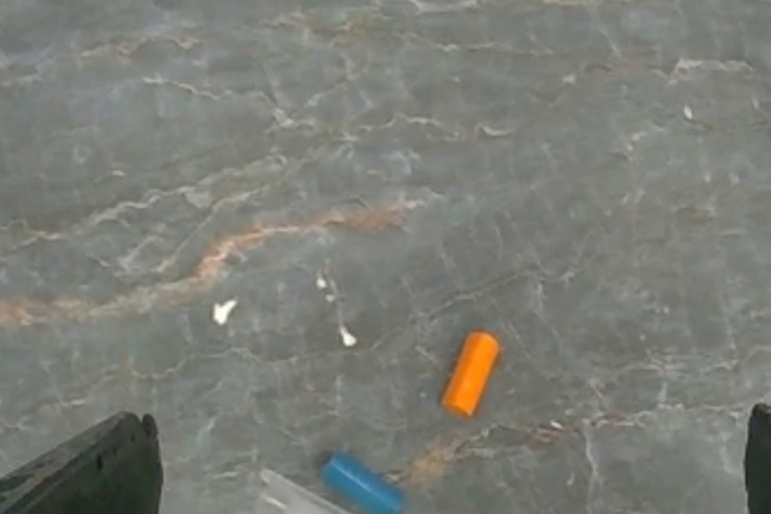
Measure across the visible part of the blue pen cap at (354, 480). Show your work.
Real size: about 3.0 cm
Edges: (327, 460), (396, 512)
Size in pixels = sqrt((396 - 327)^2 + (512 - 460)^2) = 86 px
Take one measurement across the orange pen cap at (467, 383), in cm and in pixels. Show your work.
Real size: about 3.3 cm
Edges: (455, 414), (489, 332)
Size in pixels = sqrt((489 - 455)^2 + (414 - 332)^2) = 89 px
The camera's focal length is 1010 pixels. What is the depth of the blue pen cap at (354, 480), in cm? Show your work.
Distance = focal length * real size / size in pixels = 1010 * 3.0 / 86 = 35.2 cm
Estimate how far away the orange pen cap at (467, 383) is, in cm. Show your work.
Distance = focal length * real size / size in pixels = 1010 * 3.3 / 89 = 37.4 cm
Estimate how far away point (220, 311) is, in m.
0.379
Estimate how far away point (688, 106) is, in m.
0.437
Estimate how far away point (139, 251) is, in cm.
38.2
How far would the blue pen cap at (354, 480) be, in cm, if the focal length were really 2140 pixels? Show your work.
Distance = focal length * real size / size in pixels = 2140 * 3.0 / 86 = 74.7 cm
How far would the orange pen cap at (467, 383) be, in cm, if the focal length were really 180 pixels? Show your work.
Distance = focal length * real size / size in pixels = 180 * 3.3 / 89 = 6.7 cm
